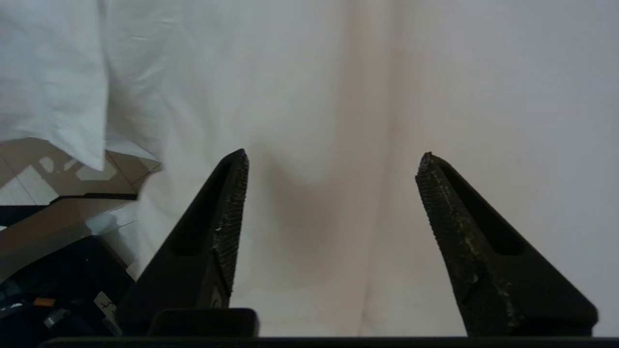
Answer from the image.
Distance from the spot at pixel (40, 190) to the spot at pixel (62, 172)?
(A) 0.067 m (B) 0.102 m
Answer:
A
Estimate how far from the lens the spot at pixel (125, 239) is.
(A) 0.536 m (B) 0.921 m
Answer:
A
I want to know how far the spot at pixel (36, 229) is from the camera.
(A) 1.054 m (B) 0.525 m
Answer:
B
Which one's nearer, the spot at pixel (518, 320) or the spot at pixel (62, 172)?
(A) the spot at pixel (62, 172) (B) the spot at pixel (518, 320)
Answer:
B
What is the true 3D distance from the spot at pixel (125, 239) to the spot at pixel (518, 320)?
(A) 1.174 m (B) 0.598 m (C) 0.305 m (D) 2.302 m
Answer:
B
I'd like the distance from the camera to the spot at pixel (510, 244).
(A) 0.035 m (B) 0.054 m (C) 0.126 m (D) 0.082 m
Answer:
D
